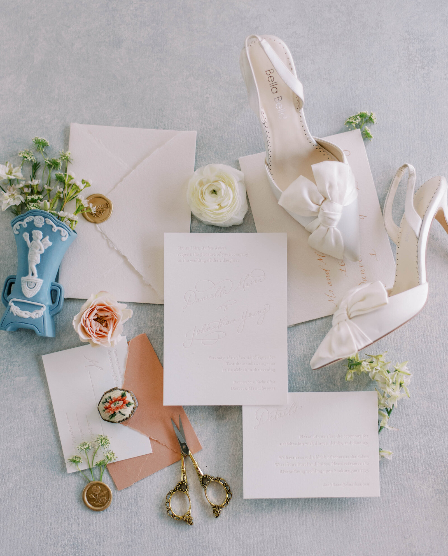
I need to know: is the pointed toe satin shoe seen at 299,152 over 25 centimetres from the camera? Answer yes or no. -> Yes
Estimate the camera's range to the white envelope with calligraphy address seen at 309,263. Tell me briefly. -> 45.4 centimetres.
How far apart are the pointed toe satin shoe seen at 299,152 and the spot at 349,210 in real space, point to point? Tell me briefly. -> Best guess: 8.4 centimetres.
Please compute the straight-line distance between the spot at 382,197 and the white envelope with calligraphy address seen at 309,263. Tell me briefly. -> Around 10.4 centimetres, point to point.
In this picture, how far from the camera is the spot at 164,346? Tell me briefly. -> Depth: 43.9 centimetres.
